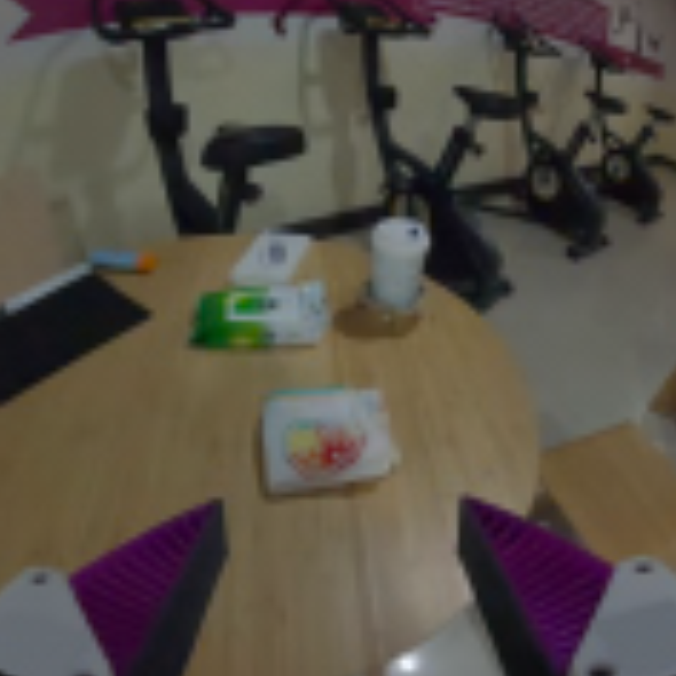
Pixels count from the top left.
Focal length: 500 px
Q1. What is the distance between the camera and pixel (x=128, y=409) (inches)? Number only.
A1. 24.5

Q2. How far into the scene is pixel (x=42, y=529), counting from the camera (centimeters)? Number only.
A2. 45.4

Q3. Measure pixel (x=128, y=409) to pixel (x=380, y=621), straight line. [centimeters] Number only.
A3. 41.4

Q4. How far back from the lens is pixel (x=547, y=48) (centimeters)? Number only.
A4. 277.4

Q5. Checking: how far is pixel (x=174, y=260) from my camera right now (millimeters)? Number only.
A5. 957

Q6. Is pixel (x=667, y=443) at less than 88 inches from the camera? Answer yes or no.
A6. yes

